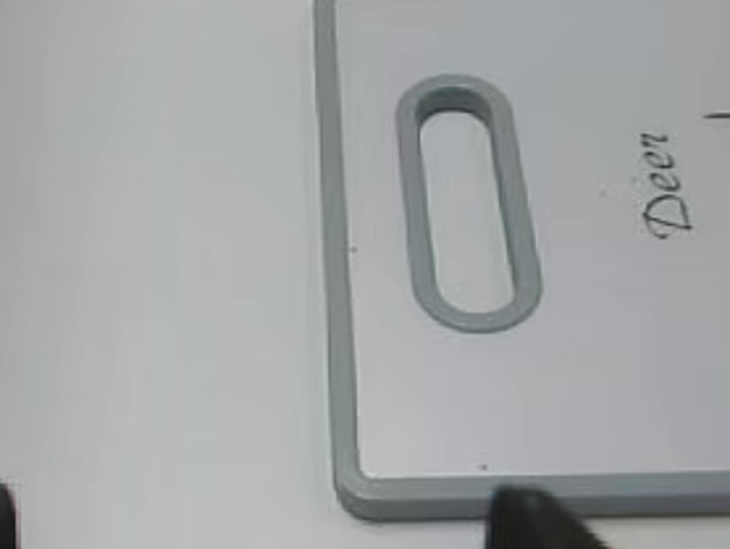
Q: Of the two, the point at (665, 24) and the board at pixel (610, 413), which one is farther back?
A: The point at (665, 24).
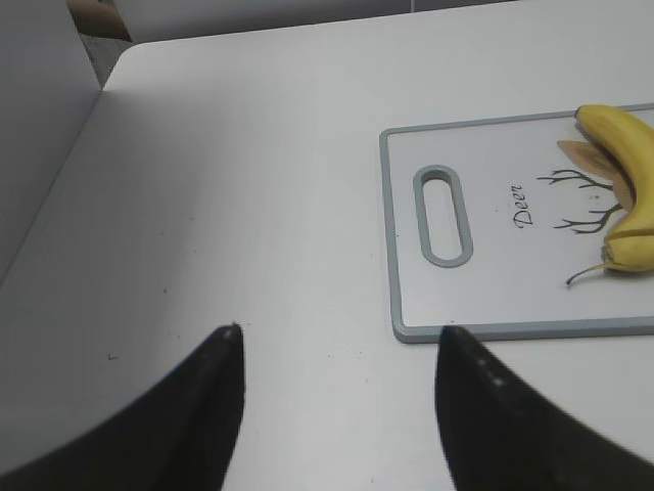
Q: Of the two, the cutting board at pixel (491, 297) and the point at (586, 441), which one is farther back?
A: The cutting board at pixel (491, 297).
